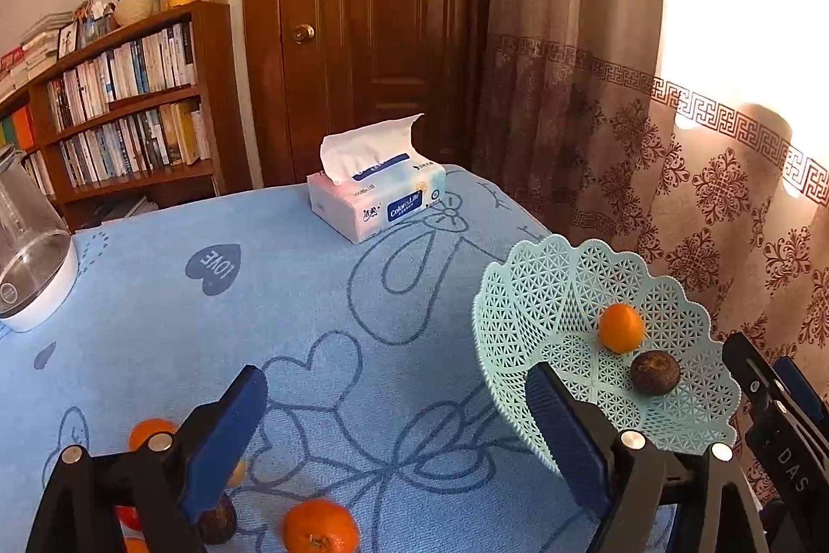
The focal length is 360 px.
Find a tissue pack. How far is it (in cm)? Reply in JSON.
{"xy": [381, 194], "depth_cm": 33.6}
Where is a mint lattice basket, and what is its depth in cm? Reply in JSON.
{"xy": [538, 303], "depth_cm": 26.1}
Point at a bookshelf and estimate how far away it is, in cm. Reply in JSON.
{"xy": [225, 174], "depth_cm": 101.2}
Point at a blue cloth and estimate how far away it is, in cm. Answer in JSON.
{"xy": [381, 421], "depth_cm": 20.7}
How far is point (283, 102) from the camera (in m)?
1.08
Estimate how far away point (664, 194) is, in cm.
47.4
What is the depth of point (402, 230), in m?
0.36
